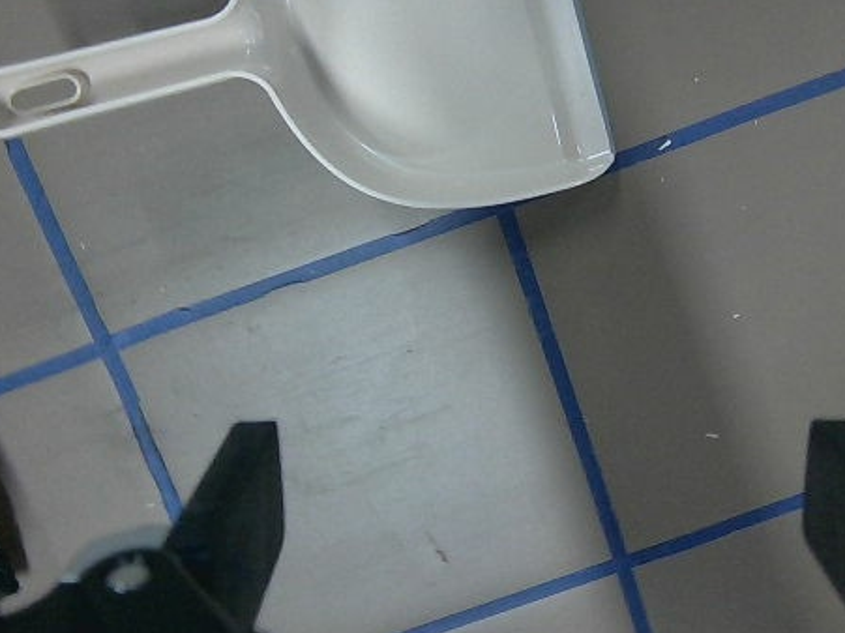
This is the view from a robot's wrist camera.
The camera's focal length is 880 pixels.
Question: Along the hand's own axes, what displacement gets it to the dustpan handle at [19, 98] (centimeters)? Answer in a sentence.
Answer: The end effector reaches the dustpan handle at [19, 98] with its fingertips after moving 22.6 cm left, 4.2 cm up and 24.5 cm forward.

